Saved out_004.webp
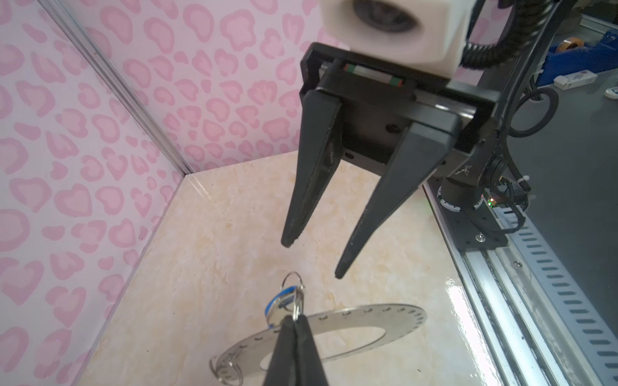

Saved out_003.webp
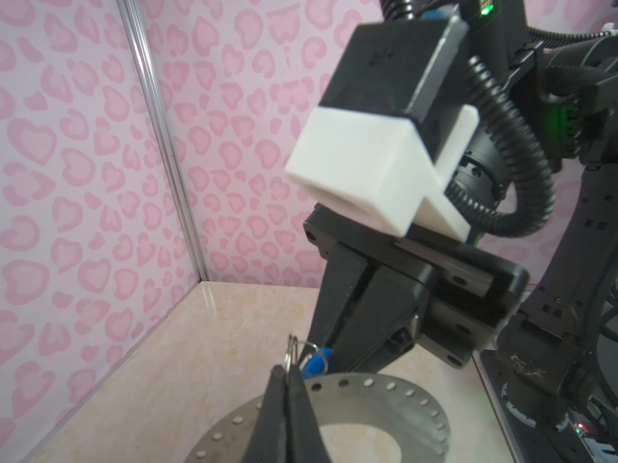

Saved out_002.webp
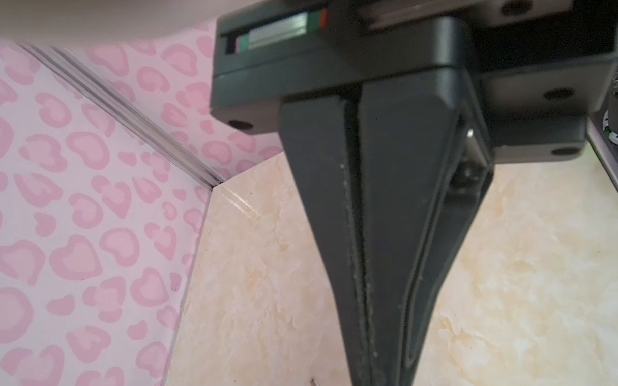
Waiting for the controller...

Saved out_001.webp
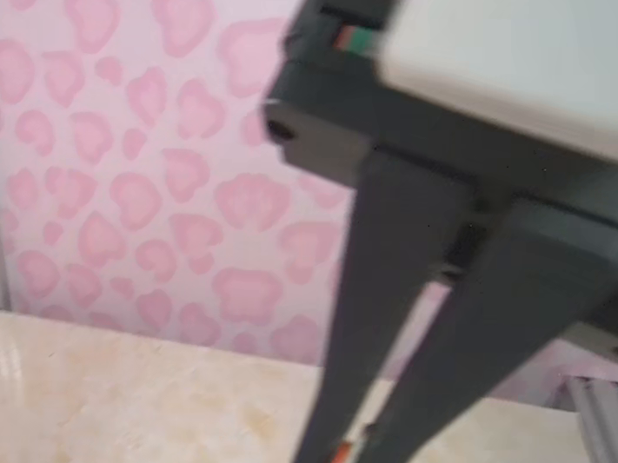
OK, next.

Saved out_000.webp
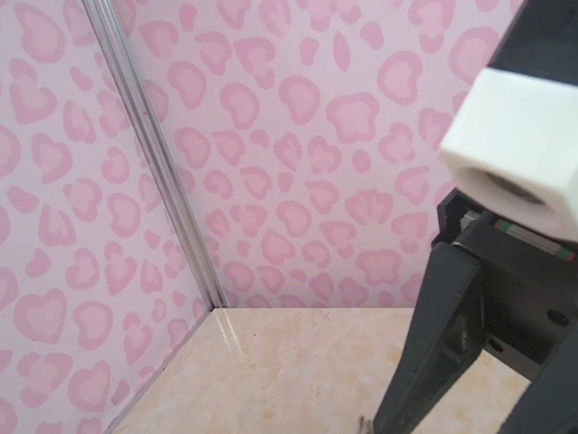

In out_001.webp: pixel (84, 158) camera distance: 73.9 cm
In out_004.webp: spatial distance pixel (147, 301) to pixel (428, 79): 62.6 cm
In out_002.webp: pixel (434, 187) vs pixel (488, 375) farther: pixel (488, 375)
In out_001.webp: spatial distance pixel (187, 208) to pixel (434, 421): 65.1 cm
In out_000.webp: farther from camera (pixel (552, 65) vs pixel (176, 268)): pixel (176, 268)
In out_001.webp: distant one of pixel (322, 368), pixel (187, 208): pixel (187, 208)
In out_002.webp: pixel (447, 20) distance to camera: 6.7 cm
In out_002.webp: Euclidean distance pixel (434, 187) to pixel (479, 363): 34.0 cm
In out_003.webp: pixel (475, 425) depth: 40.4 cm
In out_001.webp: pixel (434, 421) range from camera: 12.5 cm
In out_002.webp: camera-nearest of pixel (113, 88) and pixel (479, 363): pixel (479, 363)
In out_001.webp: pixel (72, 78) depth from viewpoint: 70.9 cm
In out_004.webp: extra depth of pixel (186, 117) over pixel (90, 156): 17.4 cm
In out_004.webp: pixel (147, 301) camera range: 48.6 cm
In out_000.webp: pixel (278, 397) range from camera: 59.9 cm
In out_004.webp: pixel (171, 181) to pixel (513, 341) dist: 89.4 cm
